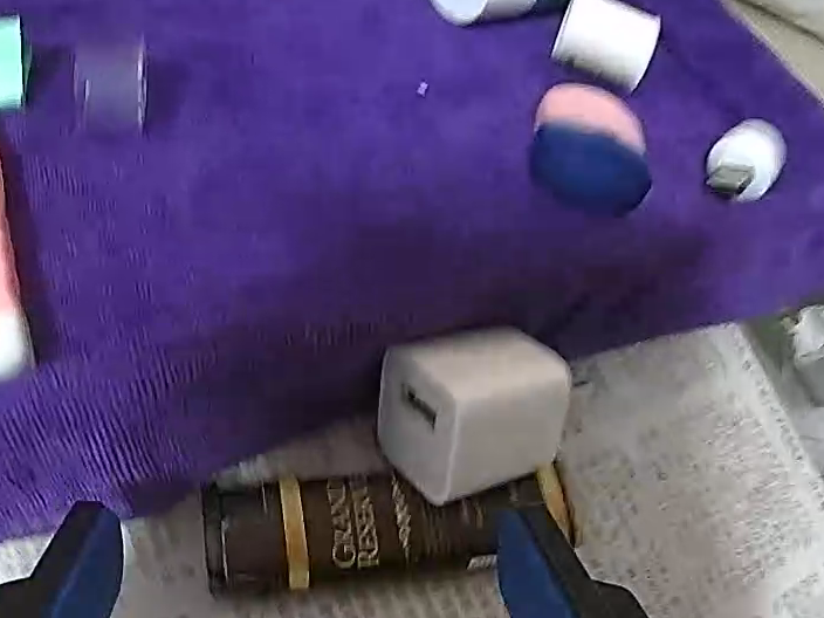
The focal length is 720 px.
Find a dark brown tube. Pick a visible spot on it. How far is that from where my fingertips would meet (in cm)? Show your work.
Where the fingertips would meet: at (309, 518), depth ≈ 13.1 cm
Dark brown tube: at (293, 534), depth ≈ 13.5 cm
Ahead = object depth − fingertip depth = 13.5 − 13.1 = 0.4 cm
Right of the fingertips ≈ -0.3 cm
Down from the fingertips ≈ 0.4 cm
Total distance = √(ahead² + right² + down²) = √(0.4² + (-0.3)² + 0.4²) = 0.6 cm
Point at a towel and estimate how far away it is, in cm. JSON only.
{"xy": [324, 191], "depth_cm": 18.8}
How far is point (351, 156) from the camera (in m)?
0.20
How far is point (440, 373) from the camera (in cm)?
13.1
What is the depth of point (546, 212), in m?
0.19
